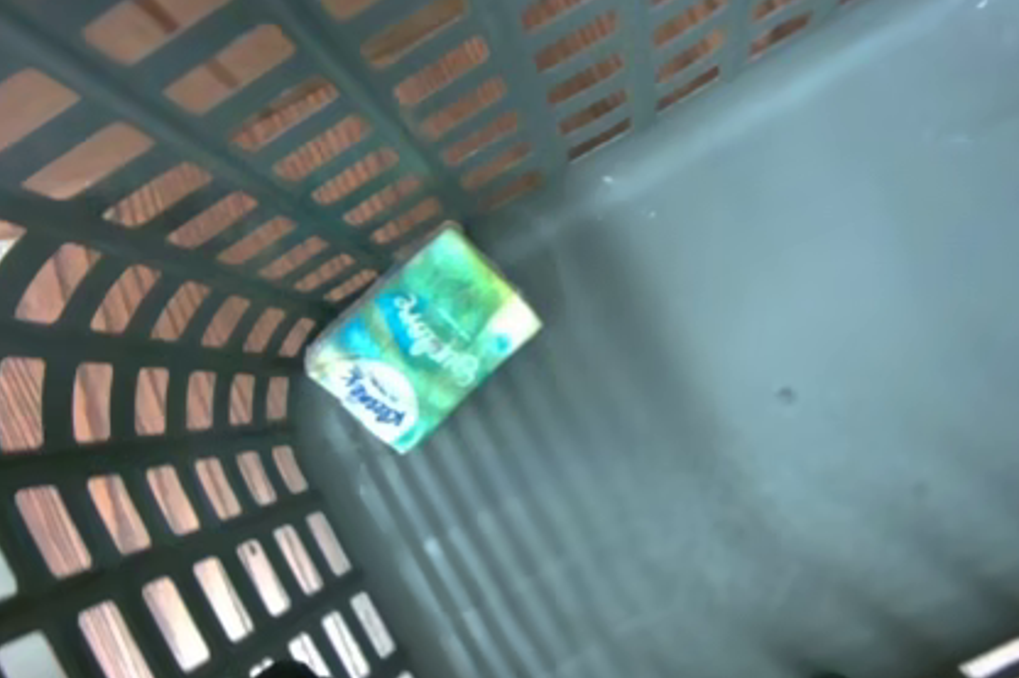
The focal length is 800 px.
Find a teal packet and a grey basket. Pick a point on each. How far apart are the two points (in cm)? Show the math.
Teal packet: pixel (439, 324), depth ≈ 28.5 cm
Grey basket: pixel (907, 228), depth ≈ 30.1 cm
Gap across the image ≈ 17.9 cm
Depth gap = 30.1 - 28.5 = 1.6 cm
Total distance = sqrt(gap across the image^2 + depth gap^2) = sqrt(17.9^2 + 1.6^2) = 18.0 cm
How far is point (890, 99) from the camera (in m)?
0.30
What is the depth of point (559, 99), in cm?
24.5
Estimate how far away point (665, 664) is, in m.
0.32
